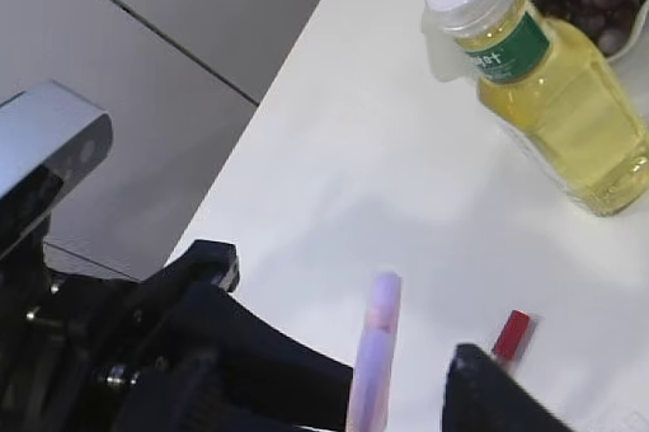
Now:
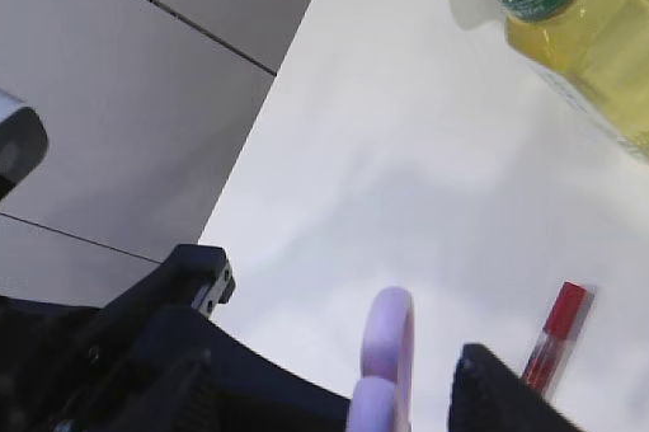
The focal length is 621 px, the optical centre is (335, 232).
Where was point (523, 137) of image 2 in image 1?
[486, 181]
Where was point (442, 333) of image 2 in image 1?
[402, 351]
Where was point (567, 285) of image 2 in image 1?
[514, 313]
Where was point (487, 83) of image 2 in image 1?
[456, 131]
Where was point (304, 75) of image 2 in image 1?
[288, 108]
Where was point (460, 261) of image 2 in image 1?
[423, 287]
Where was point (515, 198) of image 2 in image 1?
[474, 234]
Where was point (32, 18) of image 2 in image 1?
[25, 28]
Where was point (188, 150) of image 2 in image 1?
[163, 168]
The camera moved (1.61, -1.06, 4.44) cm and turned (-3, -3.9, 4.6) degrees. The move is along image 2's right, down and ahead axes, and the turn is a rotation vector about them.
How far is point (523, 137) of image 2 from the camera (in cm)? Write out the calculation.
Match in image 1: (486, 181)
Lens distortion: small
Corrected for the turn = (486, 181) rotated by (3, 3.9, -4.6) degrees = (527, 133)
Disparity in x = 527 - 523 = 4 px, too small to triangulate
Depth ≈ 44.9 cm
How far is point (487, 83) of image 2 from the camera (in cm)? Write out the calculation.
Match in image 1: (456, 131)
Lens distortion: small
Corrected for the turn = (456, 131) rotated by (3, 3.9, -4.6) degrees = (492, 84)
Disparity in x = 492 - 487 = 5 px, too small to triangulate
Depth ≈ 49.2 cm
